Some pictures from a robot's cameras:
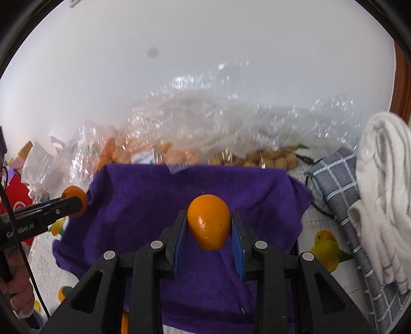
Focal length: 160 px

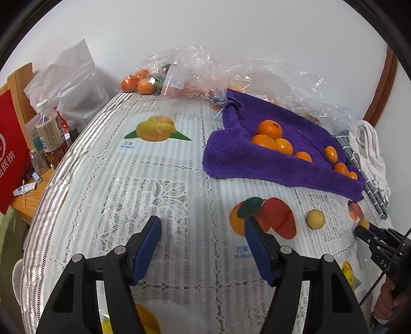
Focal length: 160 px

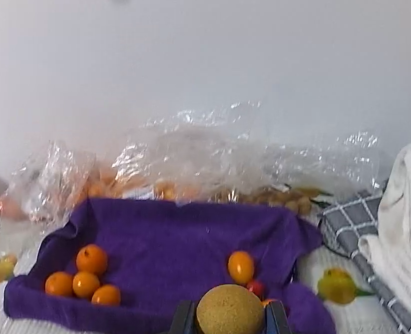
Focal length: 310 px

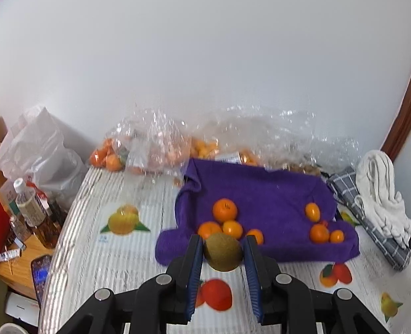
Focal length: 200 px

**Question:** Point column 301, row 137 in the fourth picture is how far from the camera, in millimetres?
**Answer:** 471

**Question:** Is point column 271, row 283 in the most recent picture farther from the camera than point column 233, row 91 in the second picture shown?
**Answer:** nope

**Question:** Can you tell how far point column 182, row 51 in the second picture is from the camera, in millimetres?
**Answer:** 255

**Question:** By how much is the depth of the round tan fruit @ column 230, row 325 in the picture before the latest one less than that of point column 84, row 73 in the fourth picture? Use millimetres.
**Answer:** 316

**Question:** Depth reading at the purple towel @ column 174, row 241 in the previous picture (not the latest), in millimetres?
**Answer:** 423

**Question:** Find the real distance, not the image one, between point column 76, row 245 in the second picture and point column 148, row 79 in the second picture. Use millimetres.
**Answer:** 310

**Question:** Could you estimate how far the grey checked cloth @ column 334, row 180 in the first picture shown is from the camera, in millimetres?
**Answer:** 177

